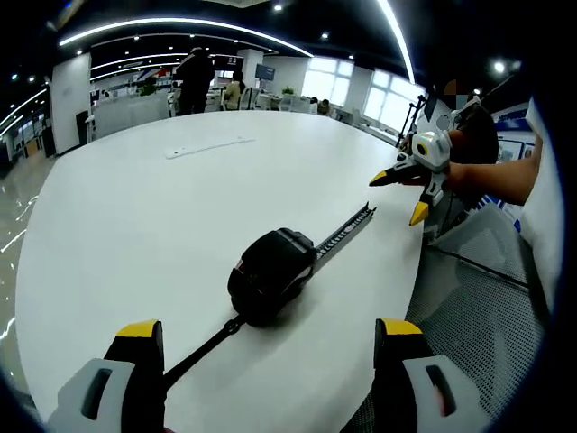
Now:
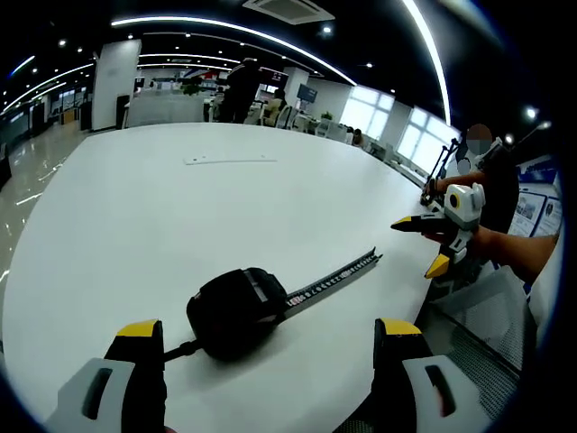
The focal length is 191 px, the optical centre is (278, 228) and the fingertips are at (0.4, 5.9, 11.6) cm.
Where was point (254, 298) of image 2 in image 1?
[295, 252]
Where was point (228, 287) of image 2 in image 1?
[269, 247]
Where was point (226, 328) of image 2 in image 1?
[271, 289]
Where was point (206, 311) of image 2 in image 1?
[251, 278]
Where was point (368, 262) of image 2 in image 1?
[365, 215]
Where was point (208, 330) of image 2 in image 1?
[253, 298]
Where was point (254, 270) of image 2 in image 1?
[284, 229]
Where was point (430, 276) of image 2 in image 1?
[415, 223]
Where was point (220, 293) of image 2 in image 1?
[262, 255]
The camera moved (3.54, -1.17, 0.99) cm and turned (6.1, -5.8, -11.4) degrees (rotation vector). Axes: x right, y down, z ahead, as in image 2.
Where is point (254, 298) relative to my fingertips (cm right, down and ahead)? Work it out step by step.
Same point in image 1: (295, 252)
Lens distortion: small
Without the rotation = (295, 252) rotated by (-6.1, 5.8, 11.4) degrees = (308, 278)
Shift in x = 308 − 254 = 54 px
Pixels from centre = 308 − 278 = 30 px
Depth = (focal length × move right − pixels from centre × move ahead) / shift = (191 × 3.54 − 30 × 0.99) / 54 = (676.14 − 29.7) / 54 = 646.44 / 54 = 12.0 cm
Right of the camera ≈ -1.6 cm
Down from the camera ≈ 4.7 cm
From the fingertips = (right, down, depth) − fingertips = (-1.6, 4.7, 12.0) − (0.4, 5.9, 11.6) = (-2.0, -1.2, 0.4) cm
Would closing now pinch that exact spot? maybe
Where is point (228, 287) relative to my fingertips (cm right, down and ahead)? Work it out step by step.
Same point in image 1: (269, 247)
Lens distortion: small
Without the rotation = (269, 247) rotated by (-6.1, 5.8, 11.4) degrees = (283, 267)
Shift in x = 283 − 228 = 55 px
Pixels from centre = 283 − 278 = 5 px
Depth = (focal length × move right − pixels from centre × move ahead) / shift = (191 × 3.54 − 5 × 0.99) / 55 = (676.14 − 4.95) / 55 = 671.19 / 55 = 12.2 cm
Right of the camera ≈ -3.4 cm
Down from the camera ≈ 4.0 cm
From the fingertips = (right, down, depth) − fingertips = (-3.4, 4.0, 12.2) − (0.4, 5.9, 11.6) = (-3.8, -1.9, 0.6) cm
Would closing now pinch that exact spot? no
